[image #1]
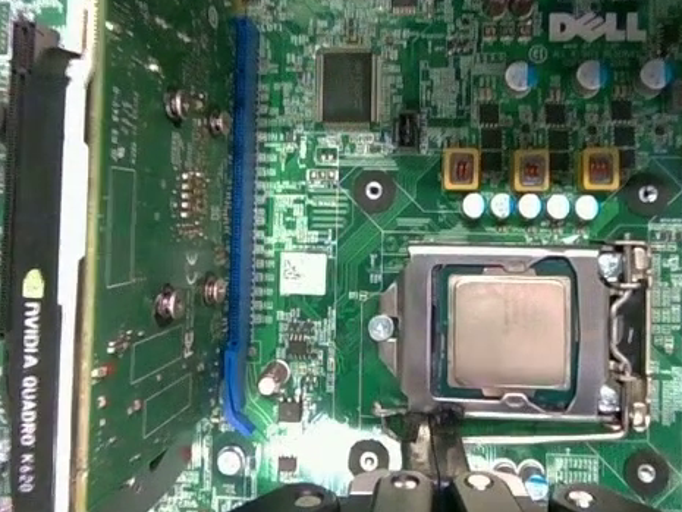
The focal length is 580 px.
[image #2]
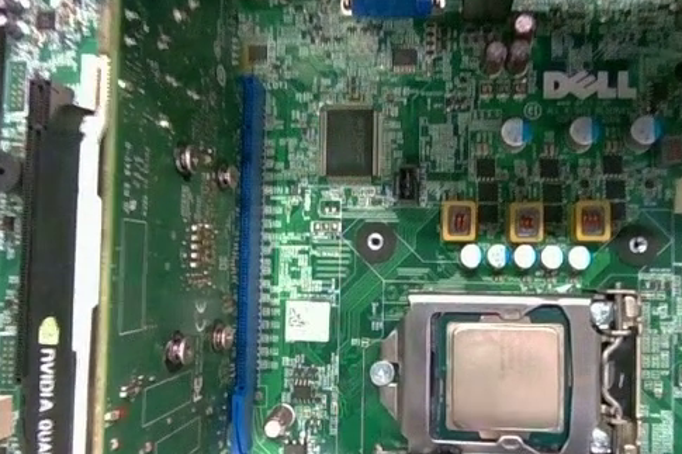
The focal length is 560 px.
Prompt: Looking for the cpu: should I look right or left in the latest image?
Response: Right

